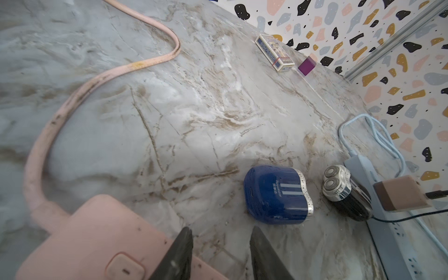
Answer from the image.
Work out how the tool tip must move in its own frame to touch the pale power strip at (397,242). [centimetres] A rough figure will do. Right: 24 centimetres, down: 12 centimetres, forward: 7 centimetres
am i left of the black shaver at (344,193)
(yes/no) Yes
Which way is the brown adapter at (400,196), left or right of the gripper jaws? Right
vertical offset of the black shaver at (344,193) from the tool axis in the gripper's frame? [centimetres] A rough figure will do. Down: 6 centimetres
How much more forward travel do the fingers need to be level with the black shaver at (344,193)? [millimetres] Around 95 millimetres
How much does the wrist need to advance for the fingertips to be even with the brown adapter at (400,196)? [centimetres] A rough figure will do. Around 11 centimetres
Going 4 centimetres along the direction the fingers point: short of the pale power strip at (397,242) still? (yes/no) Yes
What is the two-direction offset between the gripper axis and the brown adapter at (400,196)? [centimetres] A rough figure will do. Right: 26 centimetres, down: 7 centimetres
